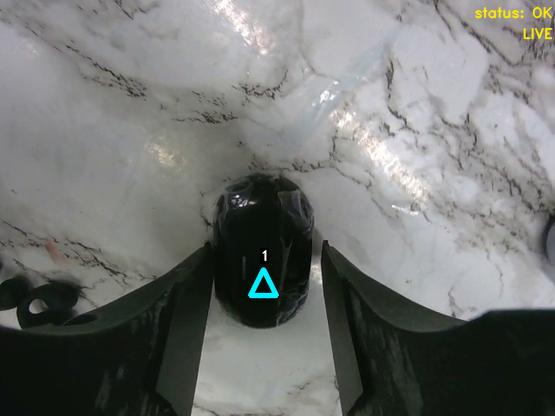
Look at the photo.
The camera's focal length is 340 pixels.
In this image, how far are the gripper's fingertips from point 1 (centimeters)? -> 2.1 cm
